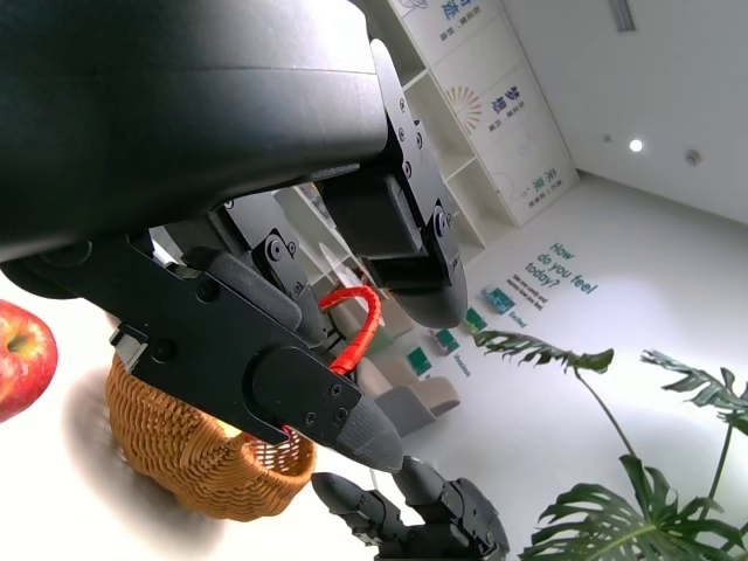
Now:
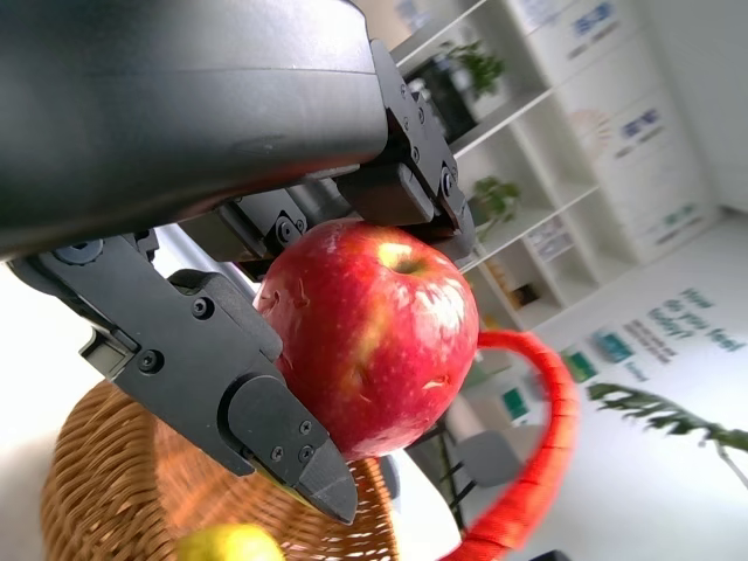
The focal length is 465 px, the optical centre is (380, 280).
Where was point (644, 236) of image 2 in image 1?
[518, 200]
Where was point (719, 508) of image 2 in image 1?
[582, 420]
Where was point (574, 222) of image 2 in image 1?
[458, 190]
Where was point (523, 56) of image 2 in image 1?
[399, 38]
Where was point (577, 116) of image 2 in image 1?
[452, 93]
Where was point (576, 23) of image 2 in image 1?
[444, 7]
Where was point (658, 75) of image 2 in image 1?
[517, 55]
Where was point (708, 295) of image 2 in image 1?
[570, 247]
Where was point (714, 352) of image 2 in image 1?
[576, 295]
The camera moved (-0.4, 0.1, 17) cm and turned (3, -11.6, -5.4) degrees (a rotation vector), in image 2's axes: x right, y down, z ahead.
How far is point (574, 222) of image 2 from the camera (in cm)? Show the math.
Same point in image 1: (458, 190)
Lens distortion: small
With the camera's turn undone = (458, 190) rotated by (-3, 11.6, 5.4) degrees = (566, 223)
Shift in x = 566 - 574 = -8 px, too small to triangulate
Depth ≈ 350.2 cm
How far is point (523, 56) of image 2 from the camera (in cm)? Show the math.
Same point in image 1: (399, 38)
Lens distortion: small
With the camera's turn undone = (399, 38) rotated by (-3, 11.6, 5.4) degrees = (516, 68)
Shift in y = 68 - 56 = 12 px
Pixels from centre = 68 - 280 = -212 px
Depth = (focal length × move down - pixels from centre × move ahead) / shift = (465 × 0.1 - (-212) × 17) / 12 = (46.5 - (-3604)) / 12 = 3650.5 / 12 = 304.2 cm
